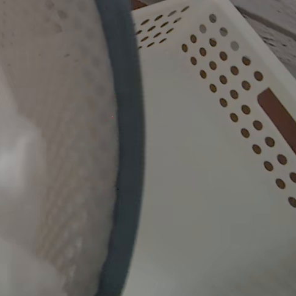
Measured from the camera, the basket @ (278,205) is 44.9 centimetres away.
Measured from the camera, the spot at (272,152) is 43.9 centimetres away.
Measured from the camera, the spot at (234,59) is 42.6 centimetres away.
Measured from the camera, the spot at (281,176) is 44.0 centimetres away.
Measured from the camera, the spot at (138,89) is 10.5 centimetres away.
